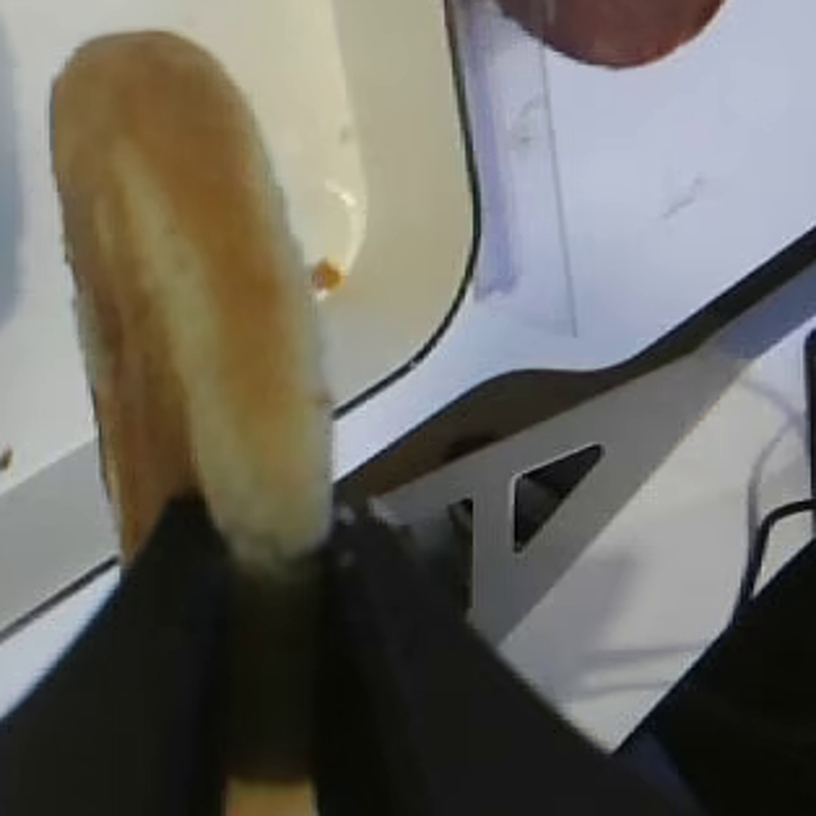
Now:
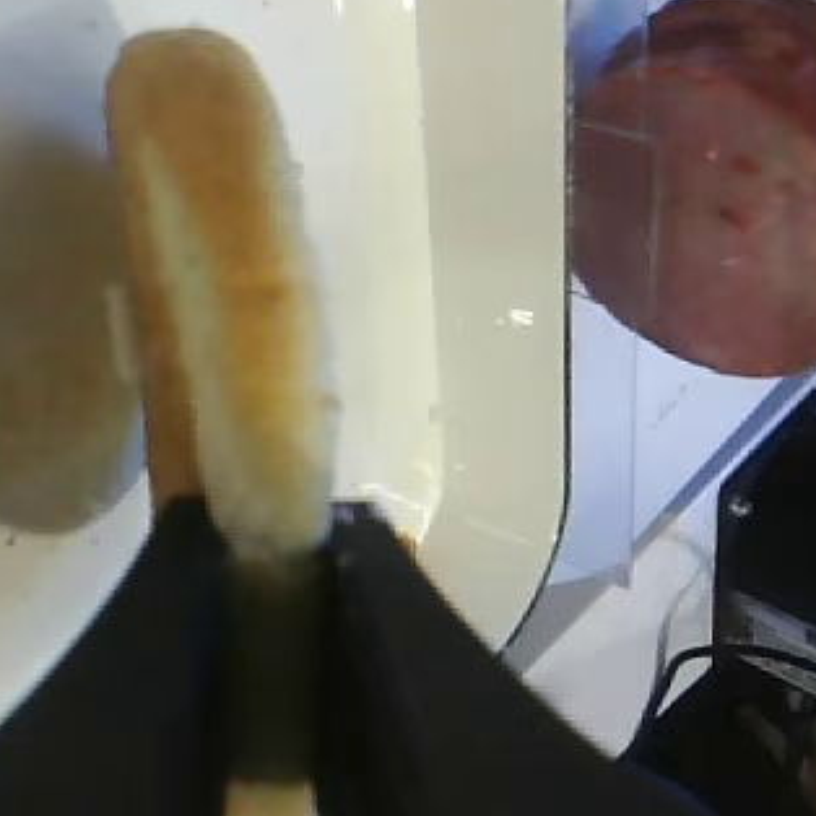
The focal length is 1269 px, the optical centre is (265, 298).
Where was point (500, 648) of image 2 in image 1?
[412, 360]
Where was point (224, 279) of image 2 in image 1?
moved
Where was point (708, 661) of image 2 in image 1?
[811, 534]
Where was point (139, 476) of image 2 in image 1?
out of view
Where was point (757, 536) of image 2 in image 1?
out of view
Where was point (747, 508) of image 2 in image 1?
out of view
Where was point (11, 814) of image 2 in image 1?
on the gripper
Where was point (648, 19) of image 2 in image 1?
out of view
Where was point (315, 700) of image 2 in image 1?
on the gripper
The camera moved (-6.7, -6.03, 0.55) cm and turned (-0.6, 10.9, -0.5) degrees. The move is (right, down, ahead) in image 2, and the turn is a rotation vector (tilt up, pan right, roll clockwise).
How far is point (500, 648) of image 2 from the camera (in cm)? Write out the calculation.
In image 1: (412, 360)
Lens distortion: small
With the camera's turn undone = (412, 360) rotated by (0.6, -10.9, 0.5) degrees = (169, 347)
Shift in x = 169 - 500 = -331 px
Pixels from centre = 169 - 265 = -96 px
Depth = (focal length * move right - pixels from centre * move ahead) / shift = (1269 * (-6.7) - (-96) * 0.55) / (-331) = (-8502.3 - (-52.8)) / (-331) = -8449.5 / (-331) = 25.5 cm
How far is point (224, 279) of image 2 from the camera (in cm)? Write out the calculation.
In image 1: it moved, so can't triangulate
Estimated depth: about 11.0 cm
